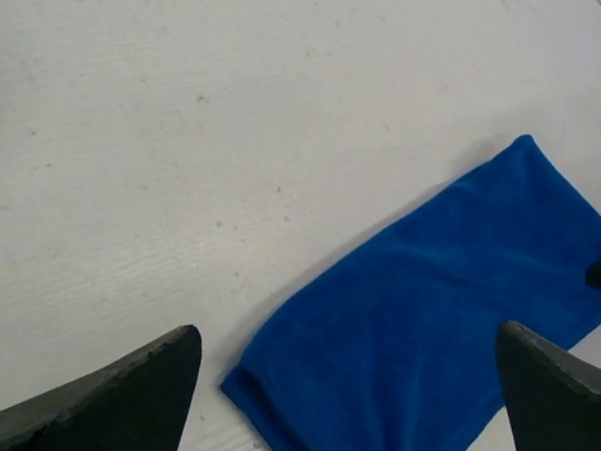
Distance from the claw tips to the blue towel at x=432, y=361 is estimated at 20 centimetres.
